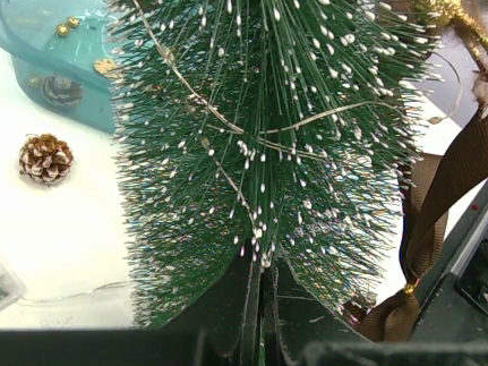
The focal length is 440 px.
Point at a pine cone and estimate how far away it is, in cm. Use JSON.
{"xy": [44, 156], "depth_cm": 37.9}
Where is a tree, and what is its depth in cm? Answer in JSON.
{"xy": [266, 98], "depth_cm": 11.9}
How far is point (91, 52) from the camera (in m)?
0.52
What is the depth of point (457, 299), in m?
0.52
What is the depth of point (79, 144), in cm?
43.7
